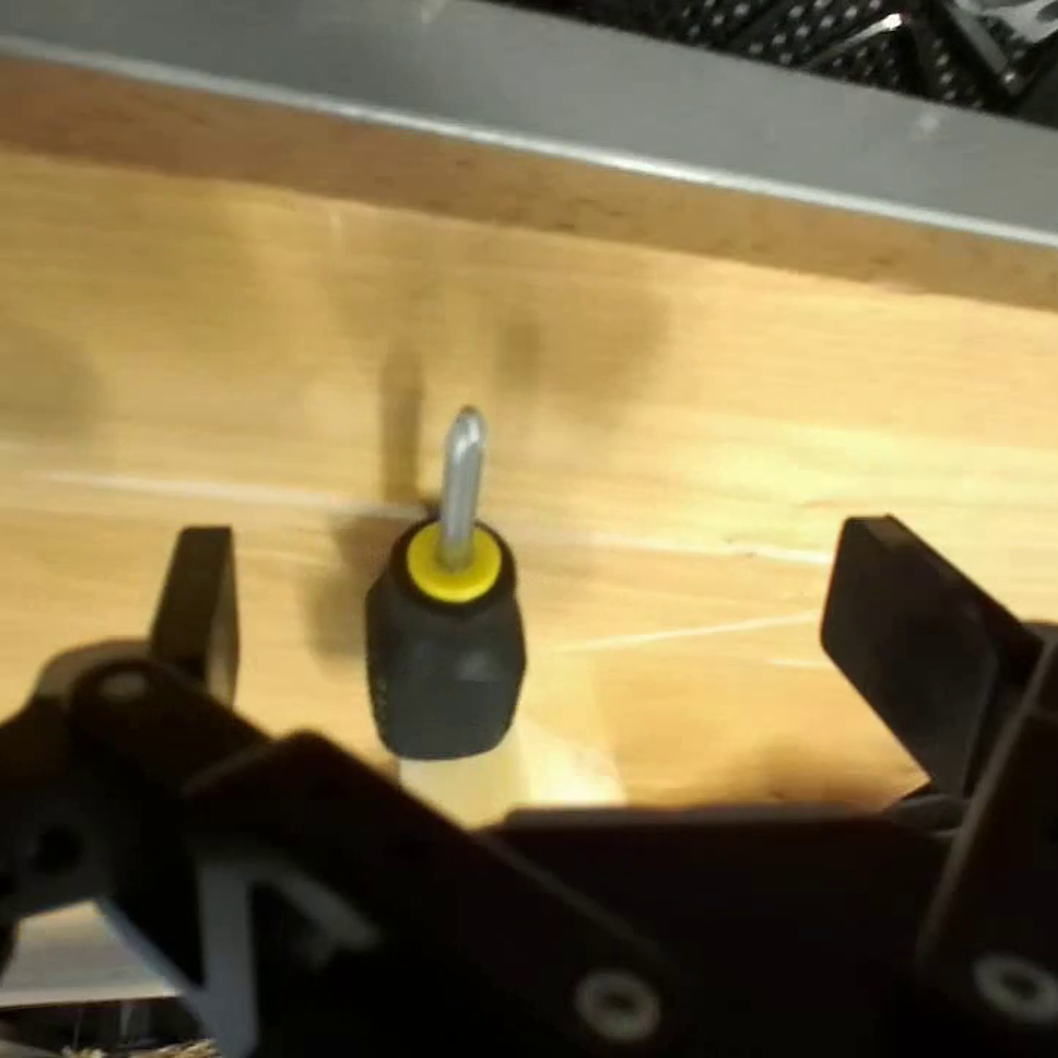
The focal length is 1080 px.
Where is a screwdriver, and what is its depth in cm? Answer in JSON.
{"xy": [443, 597], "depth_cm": 18.9}
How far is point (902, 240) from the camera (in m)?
0.165
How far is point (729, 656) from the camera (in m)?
0.256
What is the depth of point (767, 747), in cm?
30.2
